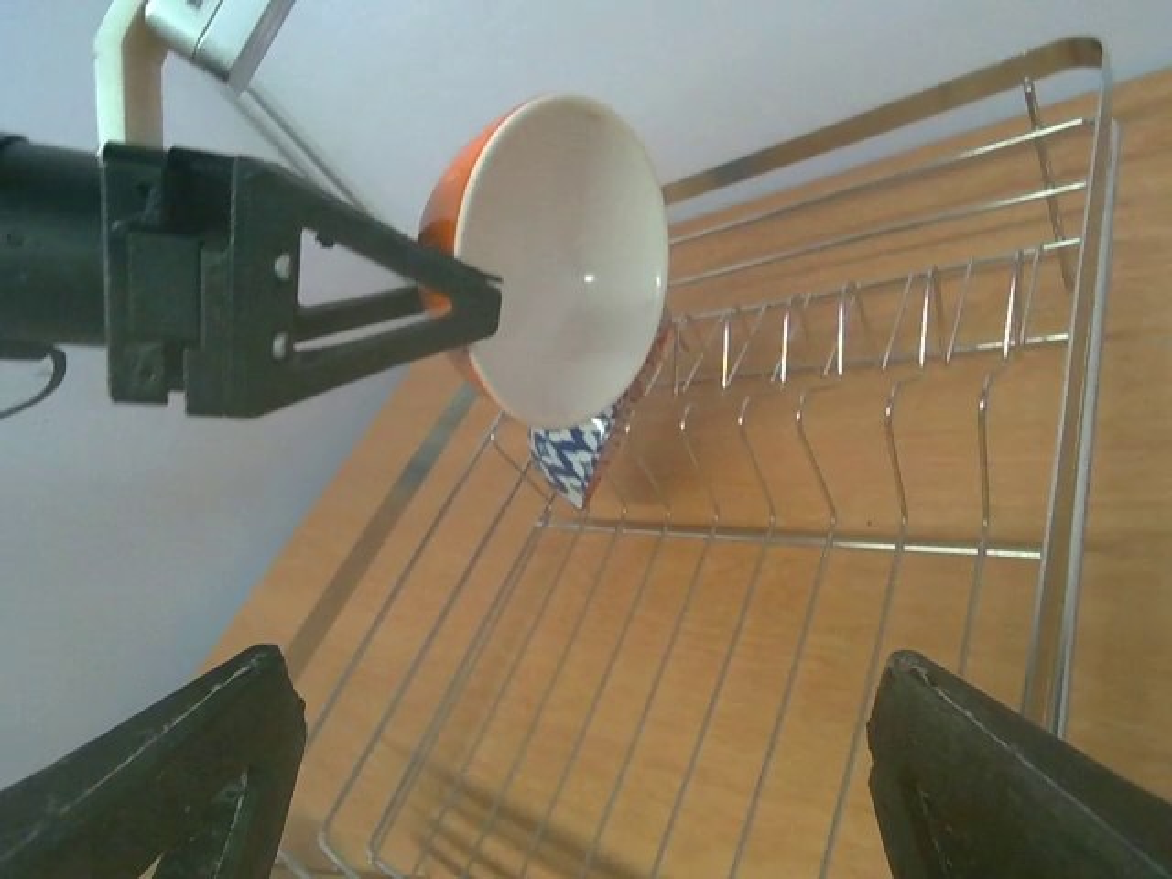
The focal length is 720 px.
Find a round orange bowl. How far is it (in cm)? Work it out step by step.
Location: (546, 202)
Endpoints: (512, 113), (596, 412)
Apparent size = sqrt((596 - 512)^2 + (412 - 113)^2) = 311 px
Real size: about 11.1 cm
Depth = focal length * real size / apparent size = 720 * 11.1 / 311 = 25.7 cm
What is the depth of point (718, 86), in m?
0.537
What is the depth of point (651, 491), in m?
0.436
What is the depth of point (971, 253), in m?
0.404
